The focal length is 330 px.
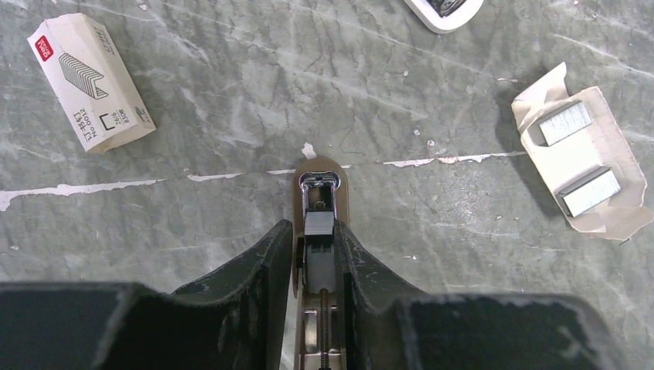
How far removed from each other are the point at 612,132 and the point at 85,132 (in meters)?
0.241

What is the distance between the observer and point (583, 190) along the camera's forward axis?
0.528 feet

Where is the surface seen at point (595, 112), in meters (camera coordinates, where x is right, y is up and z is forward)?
(0.127, 0.035, 0.155)

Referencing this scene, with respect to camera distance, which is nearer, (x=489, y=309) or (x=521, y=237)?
(x=489, y=309)

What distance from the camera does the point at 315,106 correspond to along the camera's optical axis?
16.4 cm

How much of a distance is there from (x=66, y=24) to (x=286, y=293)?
146 millimetres

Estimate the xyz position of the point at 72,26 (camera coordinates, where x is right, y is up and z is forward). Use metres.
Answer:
(-0.108, 0.069, 0.141)

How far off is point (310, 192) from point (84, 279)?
13.0 centimetres

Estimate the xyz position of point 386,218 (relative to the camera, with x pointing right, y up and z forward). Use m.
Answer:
(0.031, -0.016, 0.170)

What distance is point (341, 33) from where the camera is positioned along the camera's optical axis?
0.523ft

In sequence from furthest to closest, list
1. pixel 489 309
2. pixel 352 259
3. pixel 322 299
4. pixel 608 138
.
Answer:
pixel 608 138, pixel 322 299, pixel 352 259, pixel 489 309

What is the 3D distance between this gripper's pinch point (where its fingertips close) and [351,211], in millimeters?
28

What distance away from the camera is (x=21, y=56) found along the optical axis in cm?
16.2

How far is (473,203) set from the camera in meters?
0.169

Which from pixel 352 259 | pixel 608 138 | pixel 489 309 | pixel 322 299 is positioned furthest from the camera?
pixel 608 138

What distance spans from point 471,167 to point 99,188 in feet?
0.623

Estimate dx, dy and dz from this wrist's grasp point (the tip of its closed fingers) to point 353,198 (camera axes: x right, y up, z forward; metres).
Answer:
(0.020, 0.012, 0.020)

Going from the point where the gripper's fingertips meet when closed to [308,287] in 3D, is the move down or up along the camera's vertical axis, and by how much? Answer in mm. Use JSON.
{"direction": "down", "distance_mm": 24}

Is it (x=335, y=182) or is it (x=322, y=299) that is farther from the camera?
(x=335, y=182)

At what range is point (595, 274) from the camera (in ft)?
0.568

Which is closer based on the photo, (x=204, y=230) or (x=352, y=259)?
(x=352, y=259)

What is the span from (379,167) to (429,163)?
0.081ft

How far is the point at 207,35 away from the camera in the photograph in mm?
160

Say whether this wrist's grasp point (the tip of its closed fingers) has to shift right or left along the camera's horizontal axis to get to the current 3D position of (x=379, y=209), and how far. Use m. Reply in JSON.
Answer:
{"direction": "right", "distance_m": 0.033}

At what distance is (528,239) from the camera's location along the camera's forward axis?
0.171 m

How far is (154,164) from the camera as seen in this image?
167 mm

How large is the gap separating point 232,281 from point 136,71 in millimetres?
135
